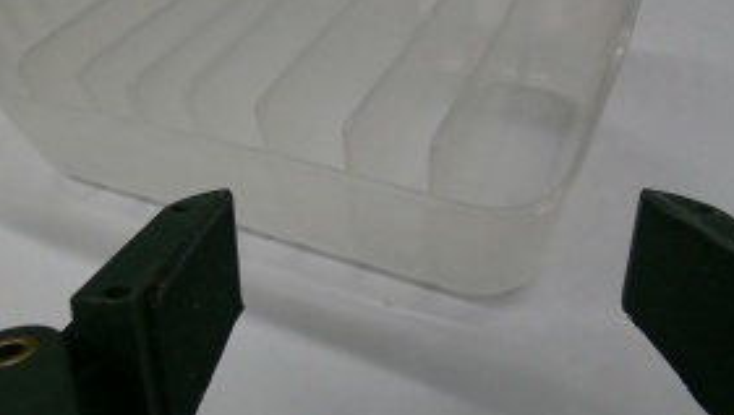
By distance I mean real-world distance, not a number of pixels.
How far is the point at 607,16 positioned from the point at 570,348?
13.1 cm

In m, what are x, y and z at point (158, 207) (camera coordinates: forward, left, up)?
(0.232, 0.084, 0.000)

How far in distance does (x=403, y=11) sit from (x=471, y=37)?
0.104 ft

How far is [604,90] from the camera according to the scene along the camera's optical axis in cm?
12.8

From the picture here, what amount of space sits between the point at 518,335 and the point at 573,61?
0.13m

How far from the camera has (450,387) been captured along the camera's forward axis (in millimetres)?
169

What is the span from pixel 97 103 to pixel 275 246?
80mm

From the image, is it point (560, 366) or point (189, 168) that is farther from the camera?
point (189, 168)

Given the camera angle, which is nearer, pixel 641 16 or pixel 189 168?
pixel 189 168

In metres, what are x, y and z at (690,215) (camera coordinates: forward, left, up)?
(0.087, -0.050, -0.001)

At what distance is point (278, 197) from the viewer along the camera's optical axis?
0.599 feet

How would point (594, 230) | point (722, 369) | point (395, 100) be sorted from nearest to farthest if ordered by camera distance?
point (722, 369)
point (395, 100)
point (594, 230)

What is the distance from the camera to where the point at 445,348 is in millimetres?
177

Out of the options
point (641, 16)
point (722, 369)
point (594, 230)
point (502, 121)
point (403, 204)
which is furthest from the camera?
point (641, 16)

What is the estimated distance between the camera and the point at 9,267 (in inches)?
8.60

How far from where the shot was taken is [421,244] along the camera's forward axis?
0.17 m

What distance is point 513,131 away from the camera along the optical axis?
0.781ft

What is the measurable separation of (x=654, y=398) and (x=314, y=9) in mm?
183

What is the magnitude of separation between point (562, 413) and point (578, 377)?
1.3 centimetres

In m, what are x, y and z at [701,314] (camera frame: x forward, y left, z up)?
(0.082, -0.049, -0.016)

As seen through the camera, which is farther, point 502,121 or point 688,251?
point 502,121

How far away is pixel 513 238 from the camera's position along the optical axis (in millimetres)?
153

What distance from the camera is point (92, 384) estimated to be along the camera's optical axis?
0.222ft
